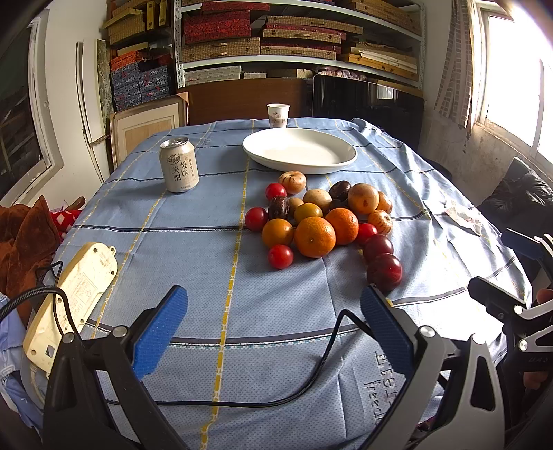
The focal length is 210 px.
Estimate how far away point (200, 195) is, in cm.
35.0
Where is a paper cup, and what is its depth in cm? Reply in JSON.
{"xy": [277, 115], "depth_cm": 60.2}
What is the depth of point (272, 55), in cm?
107.8
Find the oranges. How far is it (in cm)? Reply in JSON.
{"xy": [315, 236], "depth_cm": 22.6}
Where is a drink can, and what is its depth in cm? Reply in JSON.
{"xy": [179, 164], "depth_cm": 32.0}
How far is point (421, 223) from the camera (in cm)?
29.2
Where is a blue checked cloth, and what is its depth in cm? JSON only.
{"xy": [194, 249], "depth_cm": 25.4}
